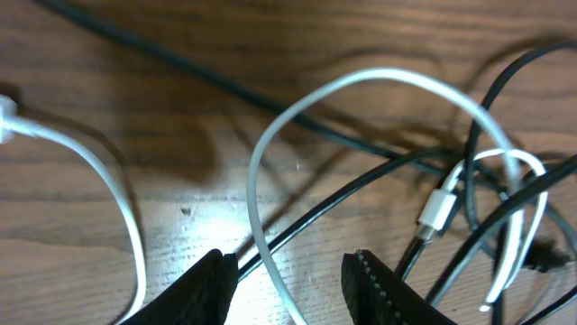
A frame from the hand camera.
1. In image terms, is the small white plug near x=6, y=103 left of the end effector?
yep
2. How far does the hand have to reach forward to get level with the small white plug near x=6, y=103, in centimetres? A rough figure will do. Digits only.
2
